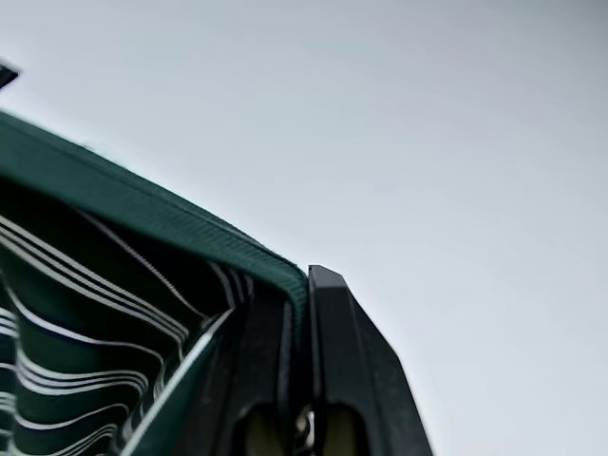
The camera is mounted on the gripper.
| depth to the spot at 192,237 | 7.3 centimeters. |
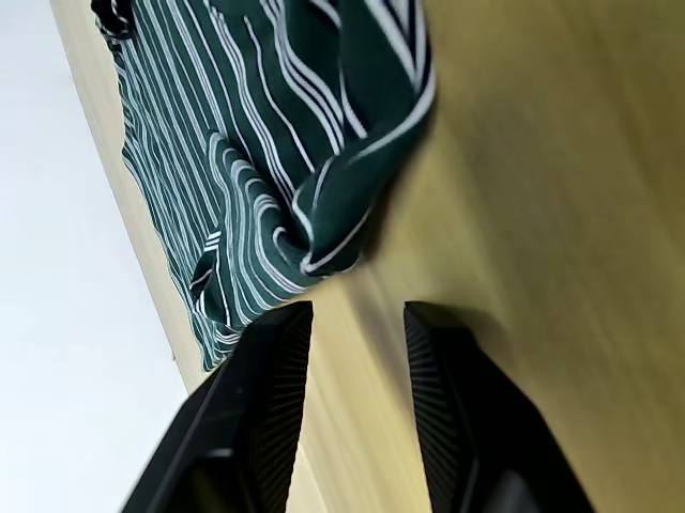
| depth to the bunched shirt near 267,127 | 12.4 centimeters. |
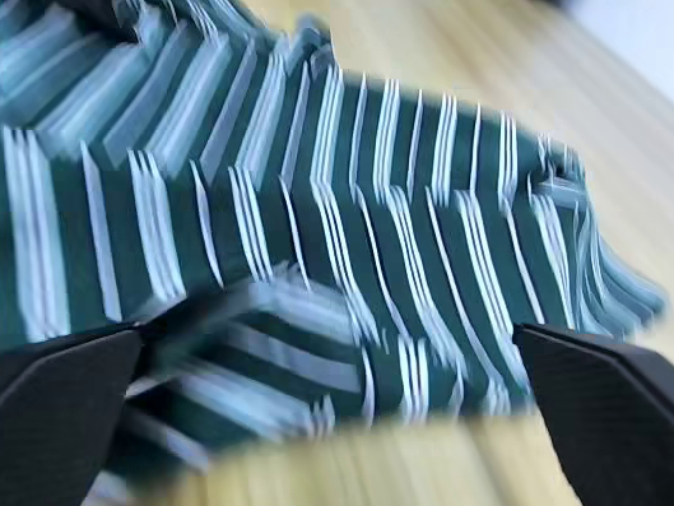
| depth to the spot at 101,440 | 7.5 centimeters. |
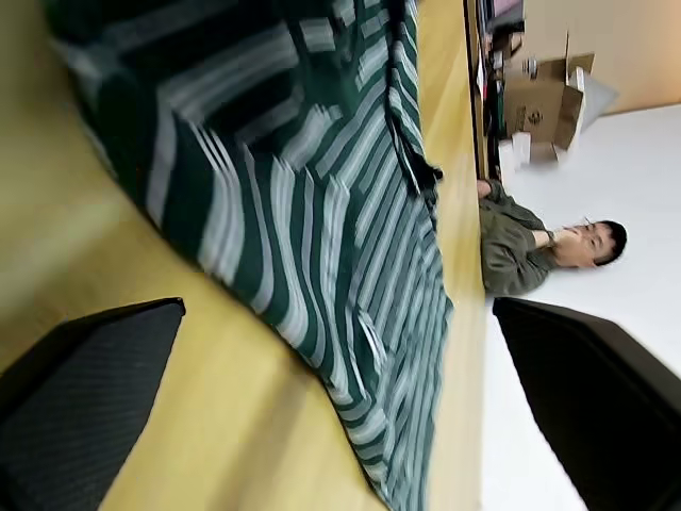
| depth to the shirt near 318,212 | 18.6 centimeters. |
